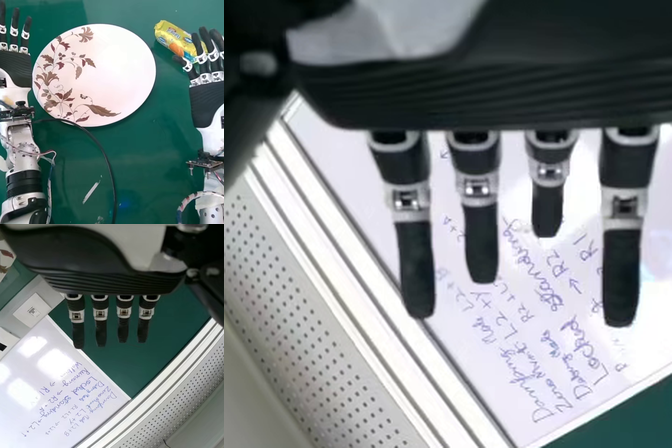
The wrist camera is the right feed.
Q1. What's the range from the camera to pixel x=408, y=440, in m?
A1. 0.721m.

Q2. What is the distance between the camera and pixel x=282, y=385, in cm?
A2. 80.6cm.

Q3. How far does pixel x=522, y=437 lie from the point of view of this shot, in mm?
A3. 667mm.

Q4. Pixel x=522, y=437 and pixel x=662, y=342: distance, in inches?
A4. 8.9in.

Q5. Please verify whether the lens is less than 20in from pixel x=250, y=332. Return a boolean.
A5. False

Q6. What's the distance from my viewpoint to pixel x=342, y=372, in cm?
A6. 75.4cm.

